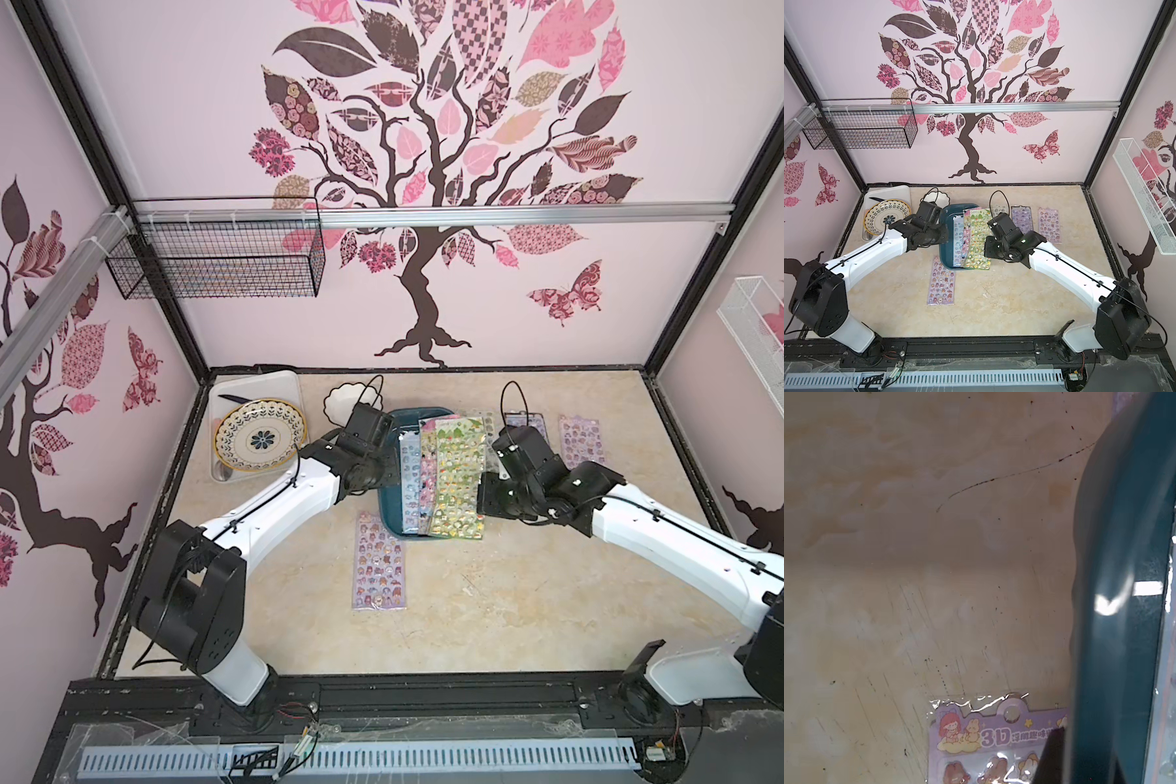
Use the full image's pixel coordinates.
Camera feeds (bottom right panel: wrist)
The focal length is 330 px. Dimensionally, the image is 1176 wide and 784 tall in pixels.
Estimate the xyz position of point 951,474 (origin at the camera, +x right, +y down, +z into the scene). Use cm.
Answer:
(-1.6, -6.7, 21.6)

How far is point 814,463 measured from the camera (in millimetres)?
219

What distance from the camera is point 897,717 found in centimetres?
21.3

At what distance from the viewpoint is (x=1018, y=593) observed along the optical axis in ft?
0.696

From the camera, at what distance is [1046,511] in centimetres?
21.3

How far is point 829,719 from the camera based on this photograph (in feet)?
0.702

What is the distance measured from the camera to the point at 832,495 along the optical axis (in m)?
0.218

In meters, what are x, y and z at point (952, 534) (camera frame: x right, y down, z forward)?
(-0.015, -0.031, 0.215)

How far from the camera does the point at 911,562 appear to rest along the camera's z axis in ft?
0.706

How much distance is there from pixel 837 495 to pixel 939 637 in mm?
96

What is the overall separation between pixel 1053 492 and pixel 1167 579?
13.9 cm

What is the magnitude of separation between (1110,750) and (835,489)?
0.675 feet

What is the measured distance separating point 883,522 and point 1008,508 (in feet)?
0.240

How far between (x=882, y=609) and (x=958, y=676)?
0.057 m

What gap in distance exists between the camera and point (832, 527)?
0.217 m

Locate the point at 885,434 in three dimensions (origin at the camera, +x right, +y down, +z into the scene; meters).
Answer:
(-0.054, -0.087, 0.218)

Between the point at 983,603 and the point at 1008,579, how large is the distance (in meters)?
0.021

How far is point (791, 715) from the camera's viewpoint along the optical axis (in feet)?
0.704
